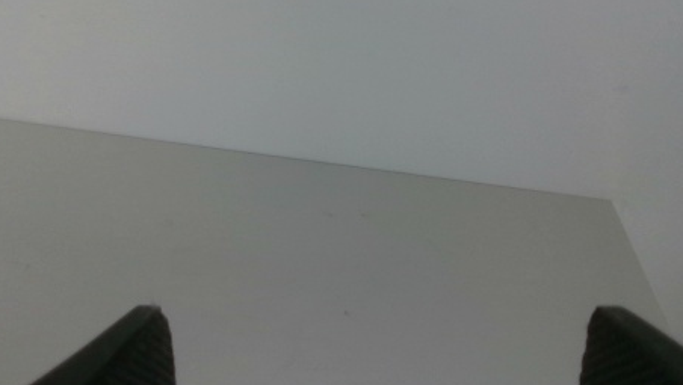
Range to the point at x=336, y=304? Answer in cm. 48.7 cm
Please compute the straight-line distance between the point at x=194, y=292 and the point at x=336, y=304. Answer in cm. 10.1 cm
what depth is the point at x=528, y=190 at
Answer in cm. 66.0 cm
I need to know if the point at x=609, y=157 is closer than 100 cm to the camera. yes
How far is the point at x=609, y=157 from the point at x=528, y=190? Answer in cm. 8.0 cm
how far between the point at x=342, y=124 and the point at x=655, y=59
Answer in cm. 27.1 cm
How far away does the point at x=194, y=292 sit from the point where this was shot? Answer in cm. 48.3 cm
